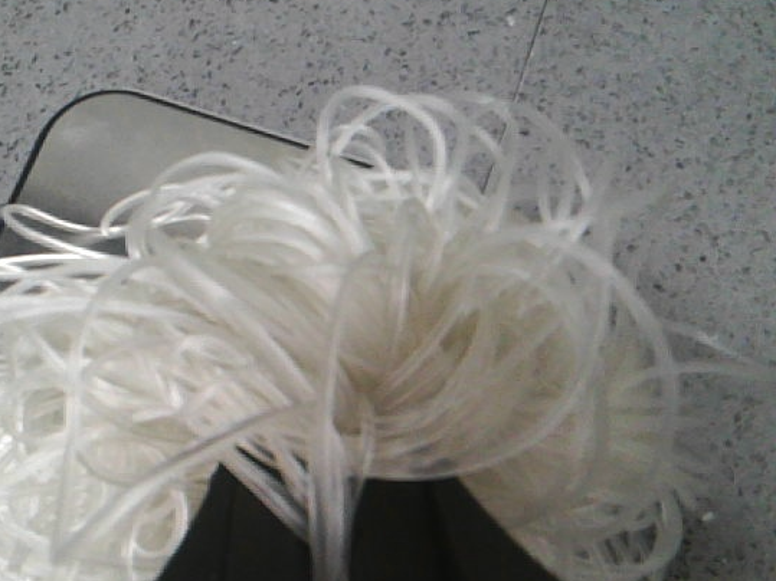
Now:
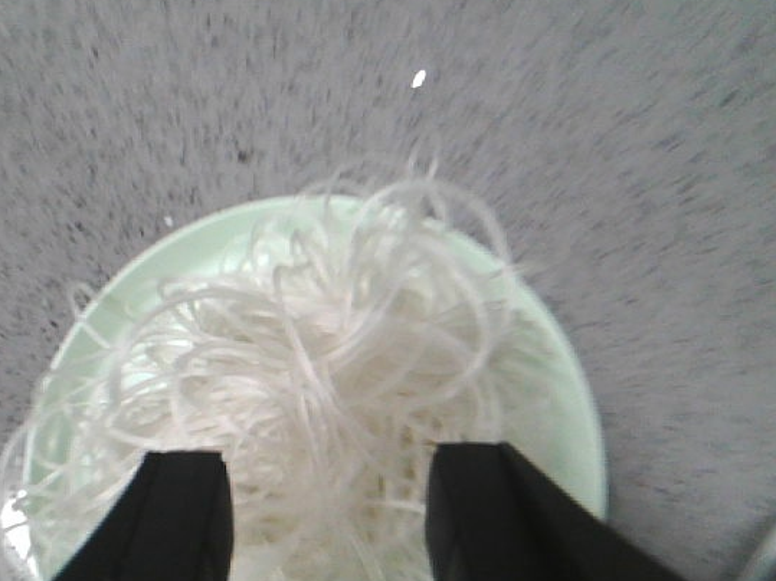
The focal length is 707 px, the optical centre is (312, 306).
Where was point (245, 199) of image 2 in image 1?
out of view
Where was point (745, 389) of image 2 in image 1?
[74, 18]
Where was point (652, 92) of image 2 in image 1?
out of view
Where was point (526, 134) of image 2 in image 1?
out of view
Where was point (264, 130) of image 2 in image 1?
out of view
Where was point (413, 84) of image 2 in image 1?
out of view
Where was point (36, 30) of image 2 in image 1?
out of view
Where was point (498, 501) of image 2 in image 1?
on the gripper
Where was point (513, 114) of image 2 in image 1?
out of view
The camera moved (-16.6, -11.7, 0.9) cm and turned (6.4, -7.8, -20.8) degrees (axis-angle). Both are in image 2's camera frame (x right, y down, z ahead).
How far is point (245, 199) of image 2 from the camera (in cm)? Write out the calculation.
Same point in image 1: out of view, so can't triangulate
Depth by eye ~ 28.7 cm
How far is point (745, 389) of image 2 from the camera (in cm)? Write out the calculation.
Same point in image 1: (74, 18)
Lens distortion: small
Without the rotation = (74, 18) rotated by (-6.4, 7.8, 20.8) degrees = (277, 67)
Shift in x = 277 - 745 = -468 px
Pixels from centre = 277 - 312 = -35 px
Depth = (focal length * move right - pixels from centre * move ahead) / shift = (707 * (-16.6) - (-35) * 0.9) / (-468) = (-11736.2 - (-31.5)) / (-468) = -11704.7 / (-468) = 25.0 cm
